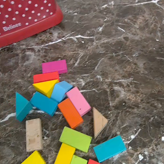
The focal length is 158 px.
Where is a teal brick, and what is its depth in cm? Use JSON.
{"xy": [109, 148], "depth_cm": 30.9}
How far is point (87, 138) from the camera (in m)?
0.317
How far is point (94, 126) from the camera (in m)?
0.317
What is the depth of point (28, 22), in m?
0.402
